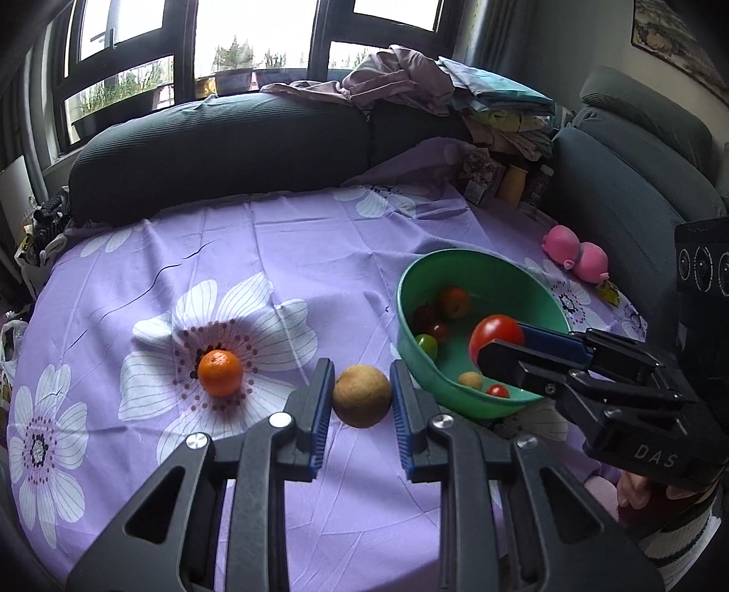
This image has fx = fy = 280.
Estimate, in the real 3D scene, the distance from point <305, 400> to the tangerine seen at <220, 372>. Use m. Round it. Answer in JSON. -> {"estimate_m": 0.18}
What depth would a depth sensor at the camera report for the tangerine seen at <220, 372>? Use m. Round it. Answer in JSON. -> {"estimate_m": 0.22}
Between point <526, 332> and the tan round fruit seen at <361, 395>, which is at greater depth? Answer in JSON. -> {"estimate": "point <526, 332>"}
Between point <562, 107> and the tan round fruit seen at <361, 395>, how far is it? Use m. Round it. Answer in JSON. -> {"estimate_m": 1.24}
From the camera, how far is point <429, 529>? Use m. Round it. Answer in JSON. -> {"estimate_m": 0.16}
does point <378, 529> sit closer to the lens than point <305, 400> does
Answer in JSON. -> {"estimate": false}
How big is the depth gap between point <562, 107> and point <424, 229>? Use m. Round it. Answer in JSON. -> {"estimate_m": 0.21}
